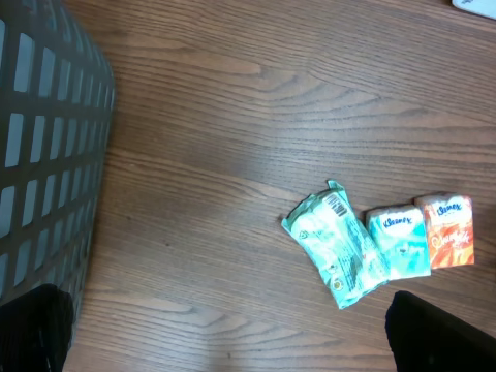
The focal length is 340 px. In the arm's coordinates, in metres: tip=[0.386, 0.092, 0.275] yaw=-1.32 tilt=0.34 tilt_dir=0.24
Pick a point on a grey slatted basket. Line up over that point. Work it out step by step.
Grey slatted basket: pixel (8, 155)
Going straight down, the gripper lands at: (224, 187)
Gap right in the picture: about -0.101 m
Gap up in the picture: about 0.039 m
Picture right, in the arm's axes = (cos(yaw), sin(yaw)) = (cos(-1.32), sin(-1.32)) = (0.248, -0.969)
Picture up, in the arm's axes = (-sin(yaw), cos(yaw)) = (0.969, 0.248)
Move = gap right * picture right + gap up * picture up = -0.101 * (0.248, -0.969) + 0.039 * (0.969, 0.248) = (0.013, 0.108) m
Goal = tip + move = (0.386, 0.092) + (0.013, 0.108) = (0.399, 0.200) m
Distance to move = sqrt(0.013^2 + 0.108^2) = 0.109 m
Already lined up (within 0.02 m)? 0.109 >= 0.02, so no
